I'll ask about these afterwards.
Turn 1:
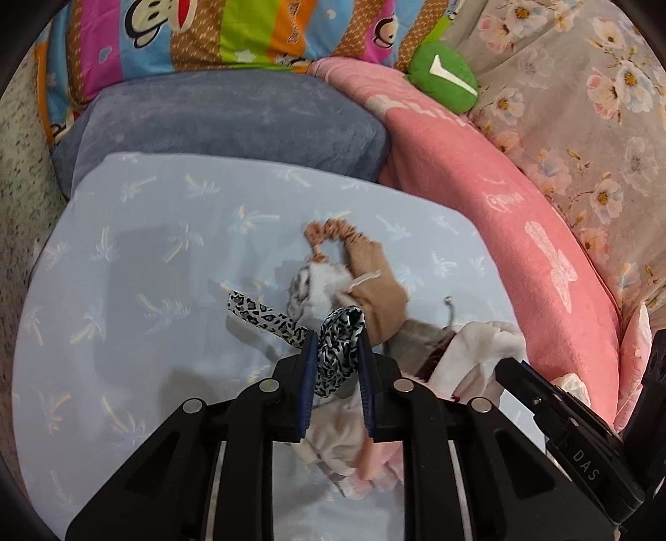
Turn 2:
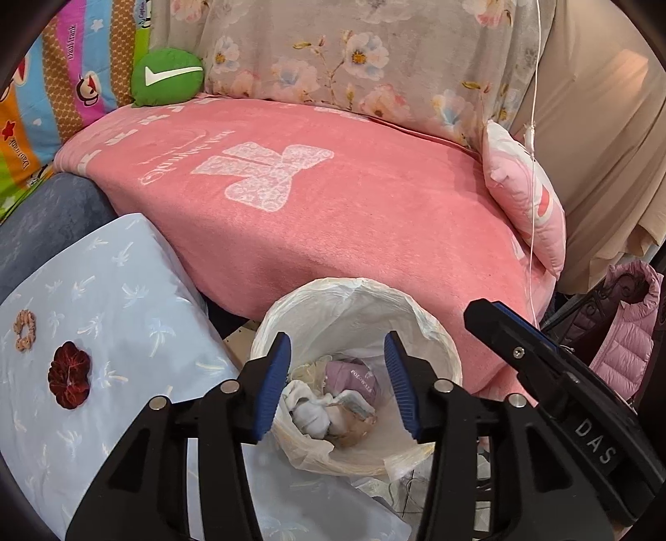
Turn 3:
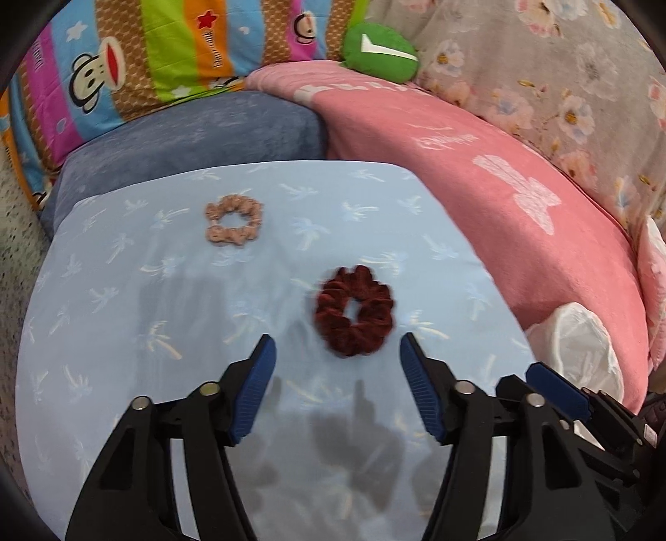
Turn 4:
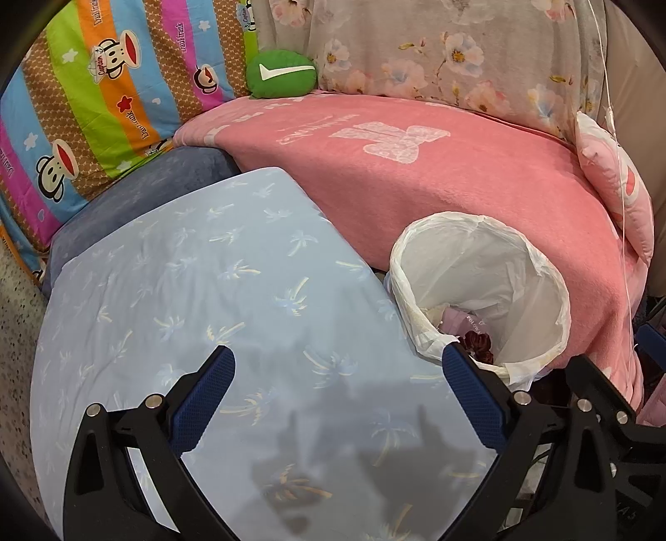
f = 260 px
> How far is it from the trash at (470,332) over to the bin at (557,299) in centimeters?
17.3
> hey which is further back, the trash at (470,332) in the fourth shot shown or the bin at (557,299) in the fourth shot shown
trash
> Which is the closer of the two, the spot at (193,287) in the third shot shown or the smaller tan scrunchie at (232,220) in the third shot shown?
spot at (193,287) in the third shot shown
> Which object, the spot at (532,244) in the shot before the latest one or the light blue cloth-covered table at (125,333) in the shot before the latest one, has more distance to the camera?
spot at (532,244) in the shot before the latest one
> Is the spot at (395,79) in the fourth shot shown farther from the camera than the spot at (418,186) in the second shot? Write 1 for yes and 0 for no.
1
